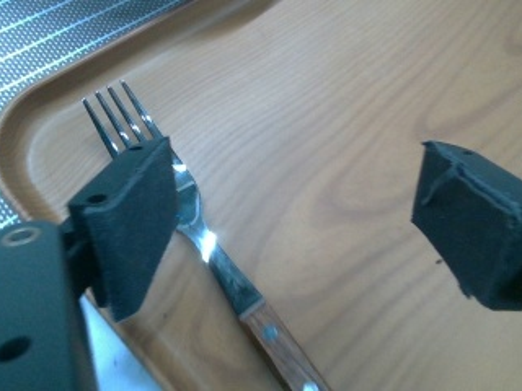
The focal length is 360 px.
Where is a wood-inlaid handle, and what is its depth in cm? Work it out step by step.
Pixel: (297, 373)
Opposite edges: (268, 364), (297, 343)
Span in pixels = sqrt((297 - 268)^2 + (364 - 343)^2) = 36 px
True span ≈ 1.4 cm
Distance from the camera = focal length * true span / span in pixels = 360 * 1.4 / 36 = 14.0 cm
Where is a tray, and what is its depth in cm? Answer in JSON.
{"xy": [297, 92], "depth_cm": 17.8}
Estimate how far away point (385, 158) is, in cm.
18.0
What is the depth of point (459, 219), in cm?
8.8
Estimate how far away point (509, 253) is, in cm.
7.4
